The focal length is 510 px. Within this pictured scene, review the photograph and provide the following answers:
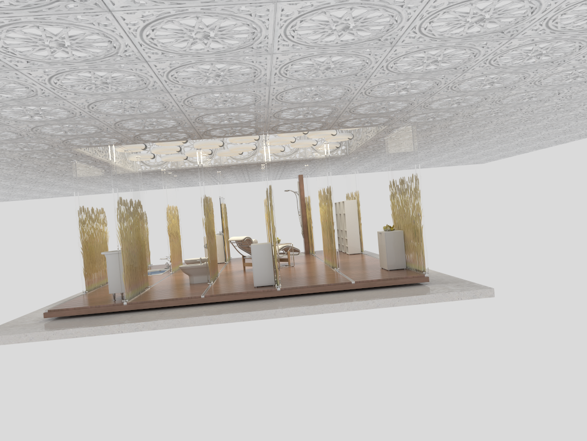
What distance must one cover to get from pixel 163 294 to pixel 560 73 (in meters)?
7.05

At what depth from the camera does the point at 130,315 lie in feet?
26.1

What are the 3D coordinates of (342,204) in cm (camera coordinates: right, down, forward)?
(136, -44, 1413)

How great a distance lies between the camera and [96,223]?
10.9 metres

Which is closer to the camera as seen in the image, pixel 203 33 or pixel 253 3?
pixel 253 3

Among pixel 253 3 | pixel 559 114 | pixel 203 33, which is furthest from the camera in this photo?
pixel 559 114

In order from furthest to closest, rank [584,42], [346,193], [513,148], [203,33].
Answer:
[513,148]
[346,193]
[584,42]
[203,33]

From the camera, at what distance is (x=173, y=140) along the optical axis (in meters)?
9.66

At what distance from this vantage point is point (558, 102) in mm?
9076

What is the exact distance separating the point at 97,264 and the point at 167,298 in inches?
128

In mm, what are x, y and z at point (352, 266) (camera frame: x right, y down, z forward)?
(1245, 978, 10775)

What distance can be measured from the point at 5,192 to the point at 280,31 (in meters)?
15.9

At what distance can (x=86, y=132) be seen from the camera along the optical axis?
8.26 meters

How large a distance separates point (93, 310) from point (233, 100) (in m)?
4.10

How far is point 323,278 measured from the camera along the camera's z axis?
30.4ft

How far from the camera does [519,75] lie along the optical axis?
683 centimetres

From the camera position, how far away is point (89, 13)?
3.78 m

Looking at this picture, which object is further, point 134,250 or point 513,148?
point 513,148

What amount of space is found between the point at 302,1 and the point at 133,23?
4.49ft

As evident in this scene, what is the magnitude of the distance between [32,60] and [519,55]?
5.17 meters

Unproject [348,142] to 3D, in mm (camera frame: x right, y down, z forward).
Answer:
(1589, -2254, 14752)

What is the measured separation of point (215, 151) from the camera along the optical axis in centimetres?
1467
